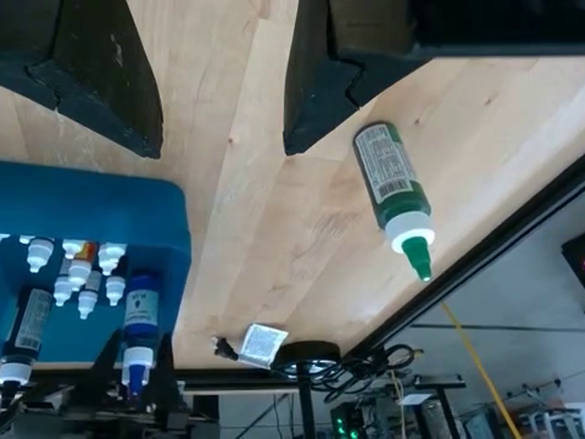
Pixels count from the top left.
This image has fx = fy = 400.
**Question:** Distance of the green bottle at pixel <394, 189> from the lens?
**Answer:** About 0.262 meters.

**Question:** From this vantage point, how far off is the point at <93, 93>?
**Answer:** About 0.067 meters.

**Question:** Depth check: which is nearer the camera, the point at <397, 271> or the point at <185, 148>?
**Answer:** The point at <185, 148>.

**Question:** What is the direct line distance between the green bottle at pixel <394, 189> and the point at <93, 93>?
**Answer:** About 0.219 meters.

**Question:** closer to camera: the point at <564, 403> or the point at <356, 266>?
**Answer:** The point at <356, 266>.

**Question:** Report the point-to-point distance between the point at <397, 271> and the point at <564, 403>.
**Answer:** About 4.869 meters.

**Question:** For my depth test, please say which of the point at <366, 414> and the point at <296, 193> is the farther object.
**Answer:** The point at <366, 414>.

